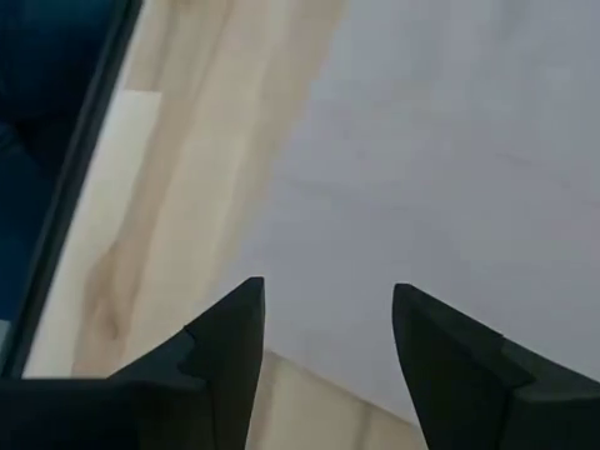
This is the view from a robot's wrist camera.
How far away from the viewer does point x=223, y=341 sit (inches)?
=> around 3 inches
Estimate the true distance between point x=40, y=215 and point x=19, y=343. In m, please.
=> around 0.44 meters
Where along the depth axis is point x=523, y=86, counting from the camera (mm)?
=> around 183 millimeters
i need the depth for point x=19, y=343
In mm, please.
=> around 219 millimeters
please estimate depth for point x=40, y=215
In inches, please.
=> around 23 inches
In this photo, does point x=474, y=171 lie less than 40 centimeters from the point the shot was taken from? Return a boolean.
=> true
